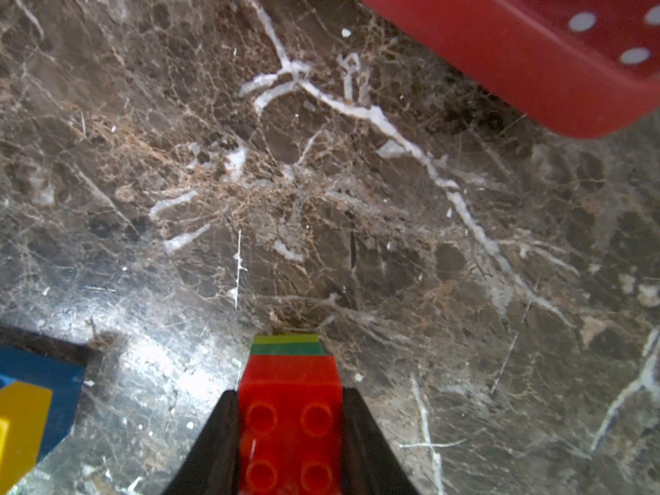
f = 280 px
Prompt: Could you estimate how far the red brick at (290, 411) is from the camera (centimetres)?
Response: Roughly 8.3 cm.

